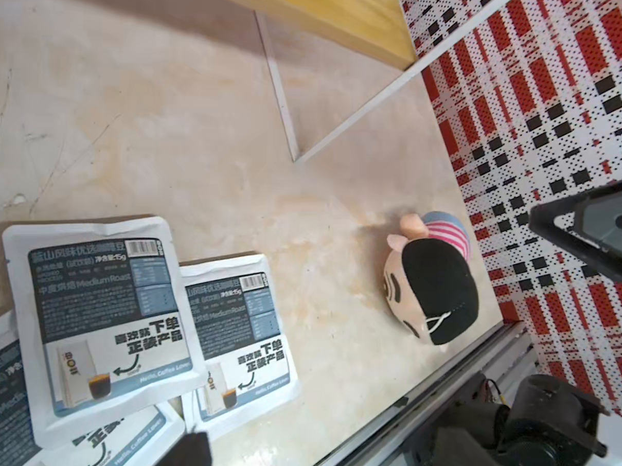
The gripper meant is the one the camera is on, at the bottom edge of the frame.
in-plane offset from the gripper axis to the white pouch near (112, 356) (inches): left by 5.2, down by 2.6
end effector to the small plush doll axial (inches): 9.5
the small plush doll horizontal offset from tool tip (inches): right by 4.5
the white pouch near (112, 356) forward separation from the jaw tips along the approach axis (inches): 4.2
